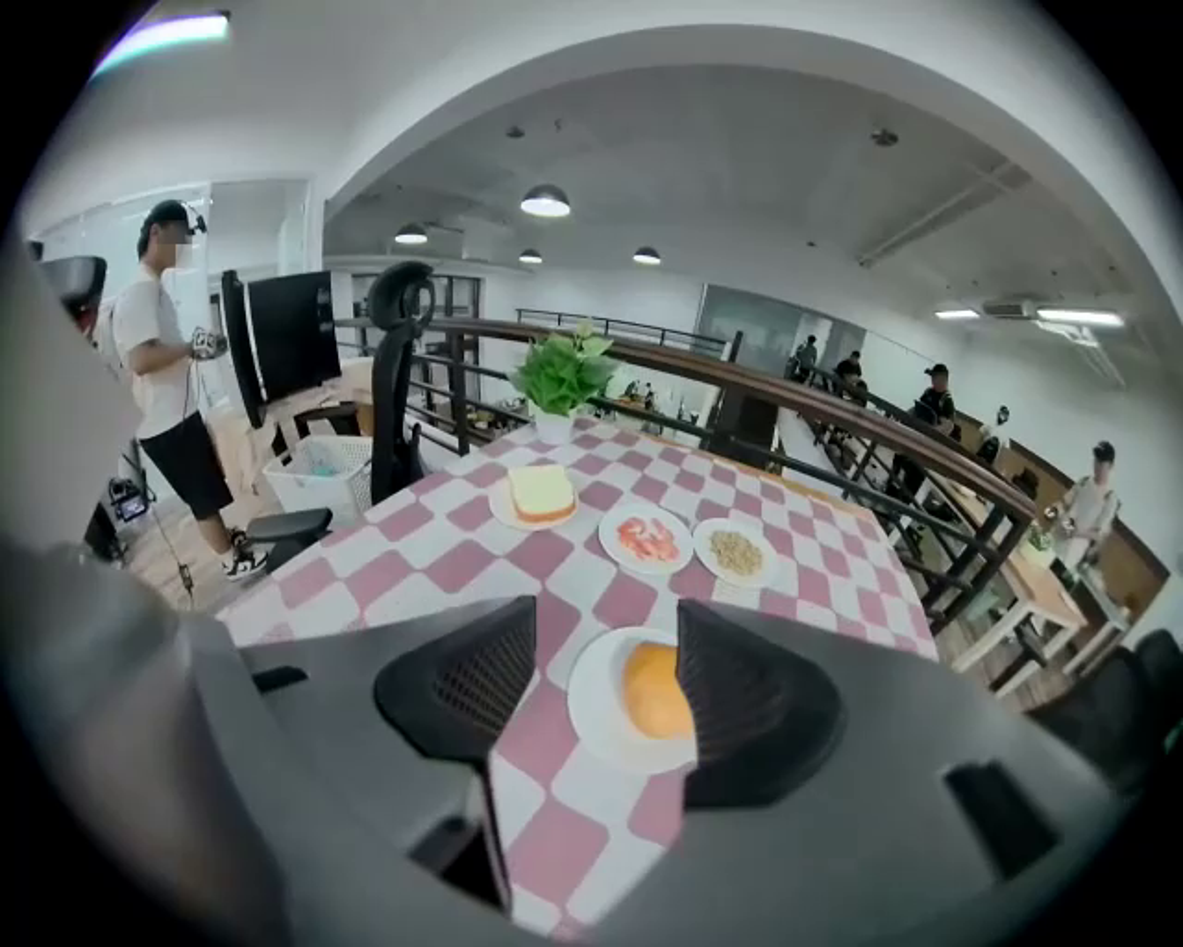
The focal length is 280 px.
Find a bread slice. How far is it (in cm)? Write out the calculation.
Position in the image: (540, 494)
Endpoints: (510, 496), (574, 488)
Span in pixels = sqrt((574 - 510)^2 + (496 - 488)^2) = 64 px
Physical span: about 10.8 cm
Depth = focal length * physical span / span in pixels = 280 * 10.8 / 64 = 47.2 cm
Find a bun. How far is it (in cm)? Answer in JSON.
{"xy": [651, 690], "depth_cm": 20.3}
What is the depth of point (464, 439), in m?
1.516
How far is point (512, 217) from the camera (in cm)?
437.6
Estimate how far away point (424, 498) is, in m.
0.439
